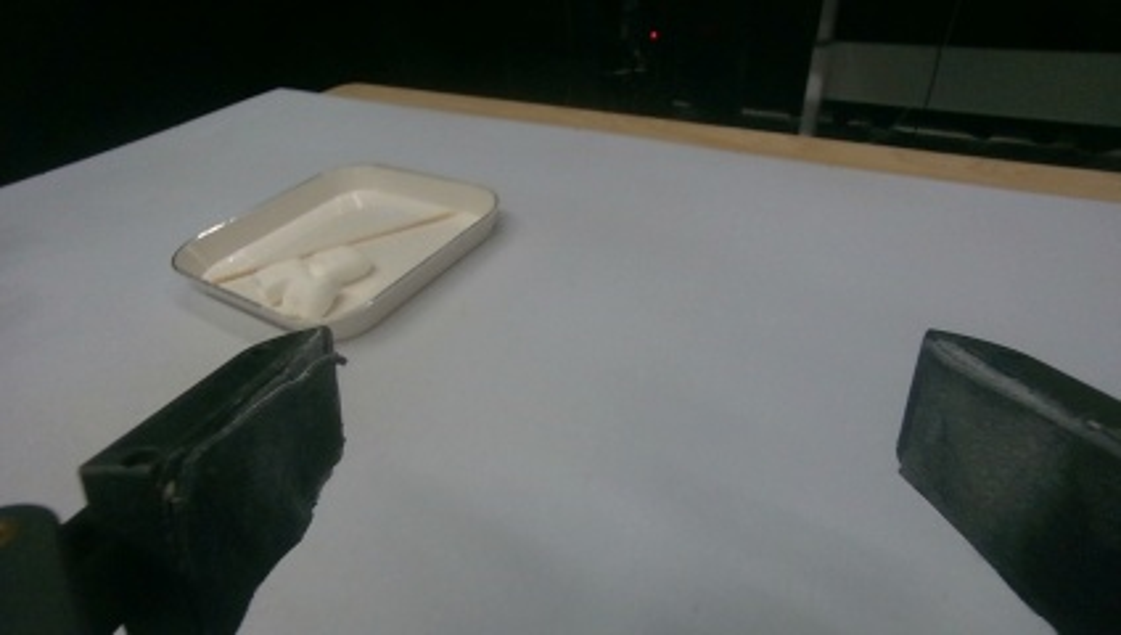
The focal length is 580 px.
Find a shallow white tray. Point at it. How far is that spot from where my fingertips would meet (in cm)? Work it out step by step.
Where the fingertips would meet: pixel (605, 350), depth ≈ 11.2 cm
Shallow white tray: pixel (426, 215), depth ≈ 37.7 cm
Ahead = object depth - fingertip depth = 37.7 - 11.2 = 26.5 cm
Right of the fingertips ≈ -9.6 cm
Down from the fingertips ≈ -7.3 cm
Straight-line distance = √(ahead² + right² + down²) = √(26.5² + (-9.6)² + (-7.3)²) = 29.1 cm
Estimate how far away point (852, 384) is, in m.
0.232
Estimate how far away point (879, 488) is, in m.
0.195
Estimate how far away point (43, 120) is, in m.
0.915
